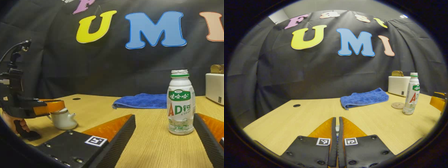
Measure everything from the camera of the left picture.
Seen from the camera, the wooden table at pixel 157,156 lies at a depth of 6.3 inches.
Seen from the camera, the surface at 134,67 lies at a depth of 24.8 inches.
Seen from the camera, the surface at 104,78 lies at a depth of 28.6 inches.
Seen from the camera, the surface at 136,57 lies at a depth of 24.2 inches.
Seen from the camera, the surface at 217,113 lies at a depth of 9.6 inches.
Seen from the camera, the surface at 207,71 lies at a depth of 17.6 inches.
